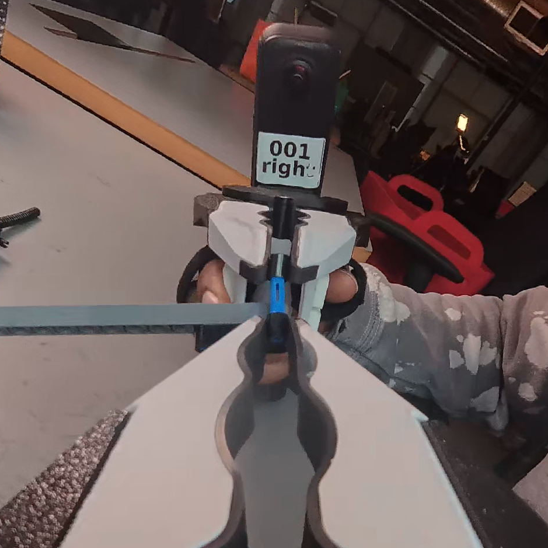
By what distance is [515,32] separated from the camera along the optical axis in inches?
210.53

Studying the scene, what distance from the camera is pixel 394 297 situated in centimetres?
36.7

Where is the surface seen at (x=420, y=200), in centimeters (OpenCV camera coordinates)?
(42.9, -18.8, 143.0)

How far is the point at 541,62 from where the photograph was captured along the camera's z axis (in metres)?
5.176

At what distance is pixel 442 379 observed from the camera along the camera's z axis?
0.371 m

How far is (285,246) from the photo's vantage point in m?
0.263

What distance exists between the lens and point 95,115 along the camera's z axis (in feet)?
2.295

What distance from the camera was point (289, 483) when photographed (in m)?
0.262

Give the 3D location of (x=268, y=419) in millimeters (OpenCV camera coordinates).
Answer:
(-3, 101, 305)

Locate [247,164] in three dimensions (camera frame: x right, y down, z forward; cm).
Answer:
(-3.7, -15.1, 76.3)

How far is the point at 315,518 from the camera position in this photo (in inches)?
2.66

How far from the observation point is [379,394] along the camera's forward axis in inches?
3.84
